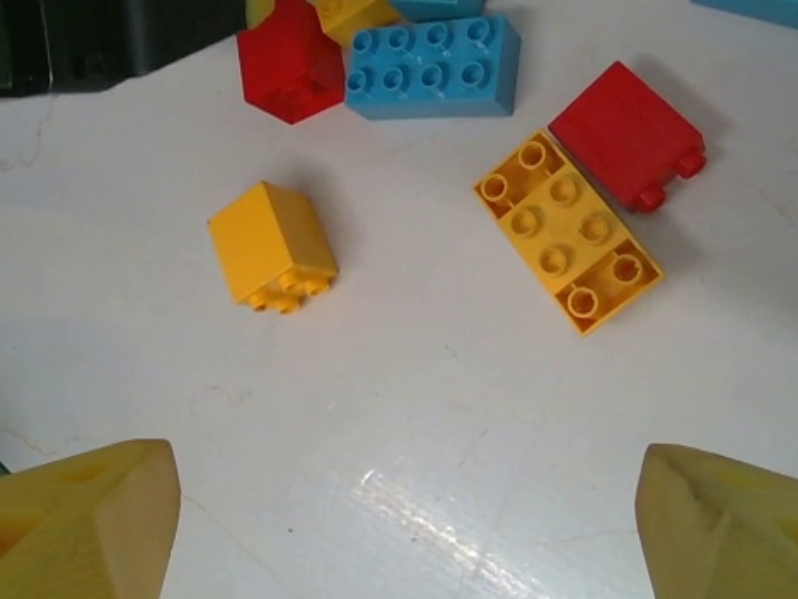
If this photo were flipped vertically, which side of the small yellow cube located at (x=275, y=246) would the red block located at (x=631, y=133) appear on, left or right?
right

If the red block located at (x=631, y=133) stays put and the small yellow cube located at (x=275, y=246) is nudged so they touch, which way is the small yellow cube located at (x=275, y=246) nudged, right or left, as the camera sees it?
right

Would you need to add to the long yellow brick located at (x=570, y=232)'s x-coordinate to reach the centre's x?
no

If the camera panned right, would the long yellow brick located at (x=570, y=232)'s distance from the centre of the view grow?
no

